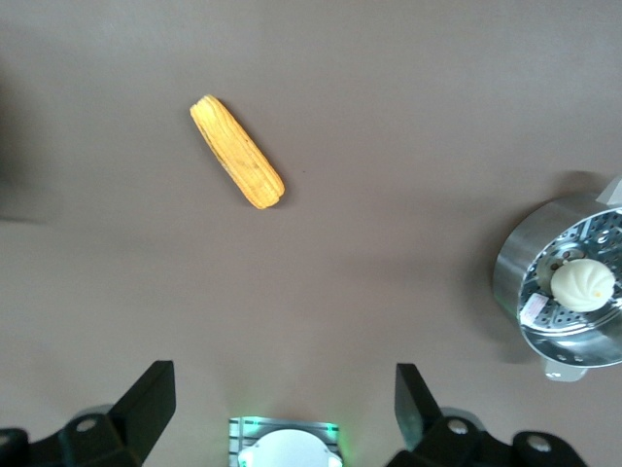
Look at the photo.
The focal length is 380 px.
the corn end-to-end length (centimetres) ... 15.0
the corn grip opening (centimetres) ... 4.7
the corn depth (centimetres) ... 45.7
